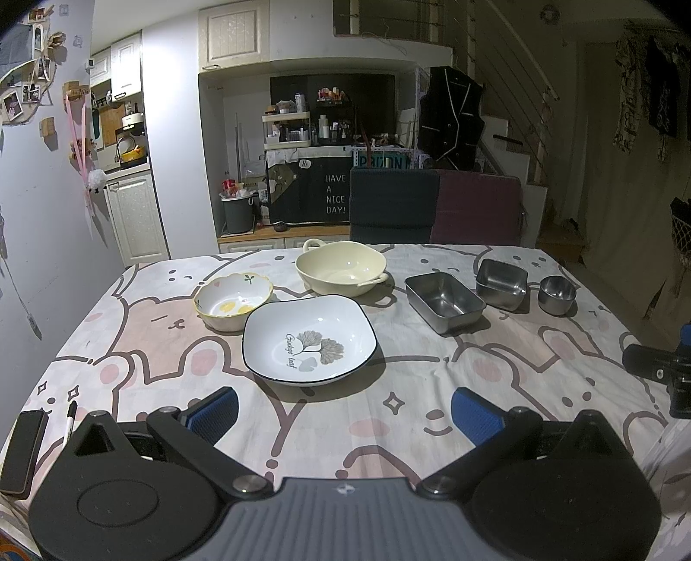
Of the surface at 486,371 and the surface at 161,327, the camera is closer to the surface at 486,371.
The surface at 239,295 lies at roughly 61 centimetres from the camera.
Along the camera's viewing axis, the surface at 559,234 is 252 centimetres out.
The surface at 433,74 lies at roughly 161 centimetres from the camera.
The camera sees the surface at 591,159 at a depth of 214 centimetres.
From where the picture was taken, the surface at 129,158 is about 177 centimetres away.
